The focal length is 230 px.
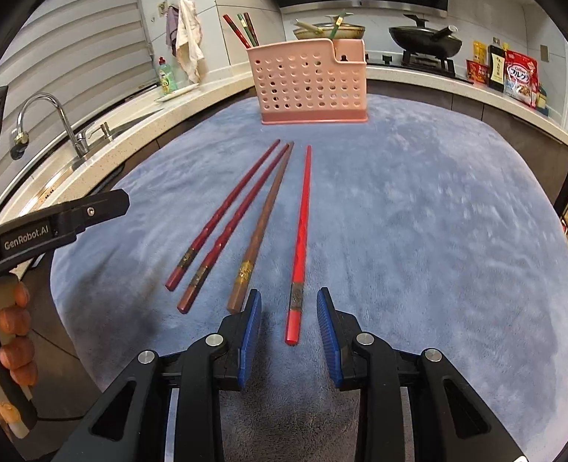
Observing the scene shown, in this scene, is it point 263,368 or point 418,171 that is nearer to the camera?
point 263,368

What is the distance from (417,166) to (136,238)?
325 millimetres

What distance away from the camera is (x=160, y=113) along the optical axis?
1.536 feet

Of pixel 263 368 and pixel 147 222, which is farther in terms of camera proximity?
pixel 147 222

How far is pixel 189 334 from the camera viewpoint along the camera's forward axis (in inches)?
5.23

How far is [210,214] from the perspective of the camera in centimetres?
21.6

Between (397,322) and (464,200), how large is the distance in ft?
0.505

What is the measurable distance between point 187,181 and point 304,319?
0.228 metres

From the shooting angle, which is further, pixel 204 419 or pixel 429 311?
pixel 429 311

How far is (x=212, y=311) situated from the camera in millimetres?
144

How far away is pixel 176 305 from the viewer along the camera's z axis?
150 millimetres

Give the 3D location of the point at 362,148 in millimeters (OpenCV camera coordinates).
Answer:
(99, -107, 268)

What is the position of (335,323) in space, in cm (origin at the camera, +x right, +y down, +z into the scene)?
(2.1, 3.9, 8.9)

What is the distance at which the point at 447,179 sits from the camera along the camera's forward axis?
203mm

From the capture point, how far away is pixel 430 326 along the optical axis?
11.1 centimetres

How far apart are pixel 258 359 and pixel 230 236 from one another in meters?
0.105

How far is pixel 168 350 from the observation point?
0.411 ft

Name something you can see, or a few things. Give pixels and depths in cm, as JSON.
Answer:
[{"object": "pink utensil holder", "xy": [310, 83], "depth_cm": 30.2}, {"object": "bright red chopstick", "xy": [301, 243], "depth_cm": 17.0}, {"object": "brown chopstick", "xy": [264, 228], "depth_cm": 18.8}]
